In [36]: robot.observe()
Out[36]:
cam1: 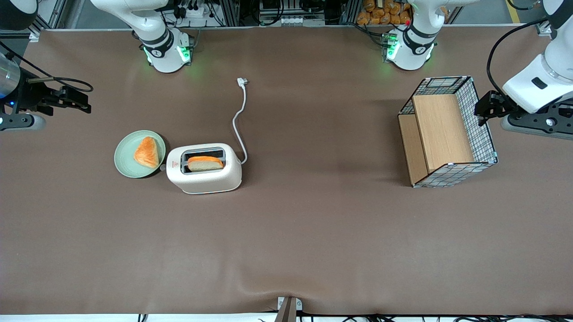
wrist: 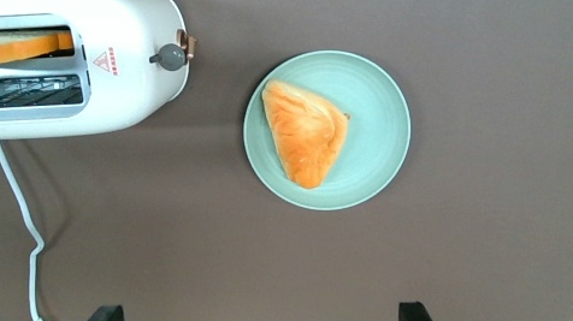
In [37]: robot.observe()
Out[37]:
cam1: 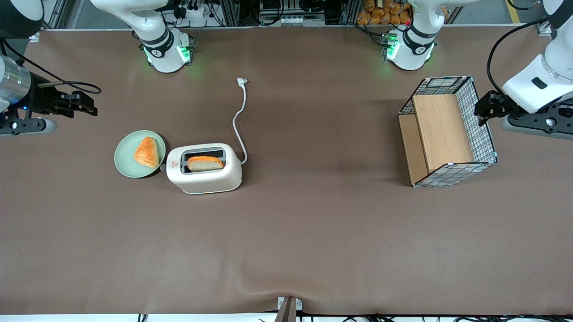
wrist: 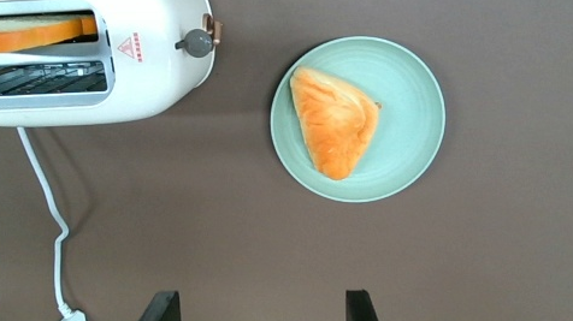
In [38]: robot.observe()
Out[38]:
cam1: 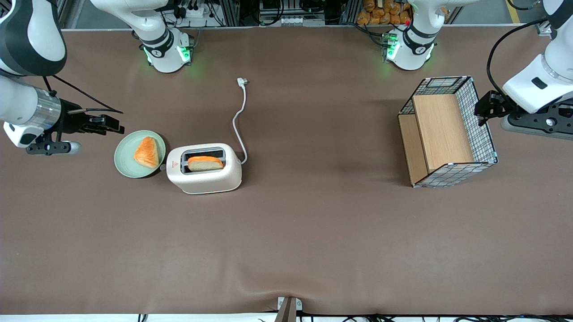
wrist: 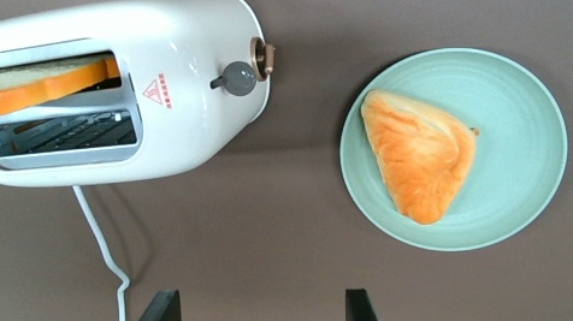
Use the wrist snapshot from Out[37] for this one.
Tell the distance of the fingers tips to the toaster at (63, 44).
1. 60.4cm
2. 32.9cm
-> 2. 32.9cm
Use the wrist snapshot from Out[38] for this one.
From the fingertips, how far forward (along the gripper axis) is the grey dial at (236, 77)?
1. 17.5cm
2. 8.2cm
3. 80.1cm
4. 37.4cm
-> 1. 17.5cm
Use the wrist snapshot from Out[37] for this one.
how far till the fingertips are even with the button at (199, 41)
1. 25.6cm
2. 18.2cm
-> 1. 25.6cm
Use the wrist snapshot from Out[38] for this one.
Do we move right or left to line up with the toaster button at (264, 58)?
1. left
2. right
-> 1. left
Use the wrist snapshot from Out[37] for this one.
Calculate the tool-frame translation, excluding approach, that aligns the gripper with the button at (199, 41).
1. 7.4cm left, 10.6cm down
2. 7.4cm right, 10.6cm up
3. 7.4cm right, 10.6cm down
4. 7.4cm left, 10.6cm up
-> 4. 7.4cm left, 10.6cm up
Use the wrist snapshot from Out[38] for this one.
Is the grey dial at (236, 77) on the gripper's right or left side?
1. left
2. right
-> 1. left
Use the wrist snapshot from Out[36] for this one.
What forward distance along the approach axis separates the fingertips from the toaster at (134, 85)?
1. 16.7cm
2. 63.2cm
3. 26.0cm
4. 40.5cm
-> 3. 26.0cm
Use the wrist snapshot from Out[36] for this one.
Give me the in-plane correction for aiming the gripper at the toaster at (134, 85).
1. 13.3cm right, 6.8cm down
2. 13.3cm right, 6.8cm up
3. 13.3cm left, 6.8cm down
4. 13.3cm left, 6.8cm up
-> 4. 13.3cm left, 6.8cm up
